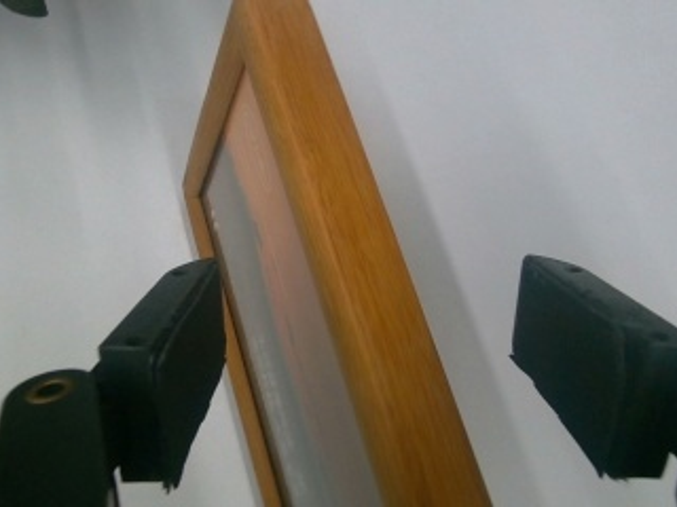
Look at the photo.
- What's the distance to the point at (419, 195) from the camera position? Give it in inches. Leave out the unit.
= 9.1
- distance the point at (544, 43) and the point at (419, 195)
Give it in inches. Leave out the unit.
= 4.5
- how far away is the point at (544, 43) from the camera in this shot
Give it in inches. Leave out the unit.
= 10.0
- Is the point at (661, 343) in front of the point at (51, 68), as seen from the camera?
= Yes
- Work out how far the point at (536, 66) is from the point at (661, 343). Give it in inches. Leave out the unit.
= 8.9
